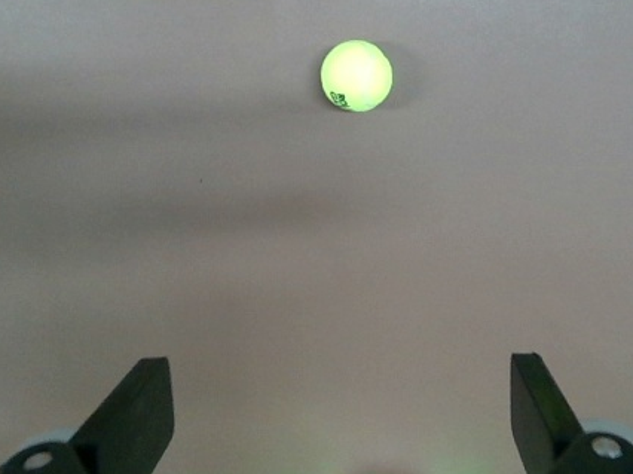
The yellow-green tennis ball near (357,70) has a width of 66 millimetres.
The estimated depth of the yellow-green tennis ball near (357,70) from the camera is 531 millimetres.
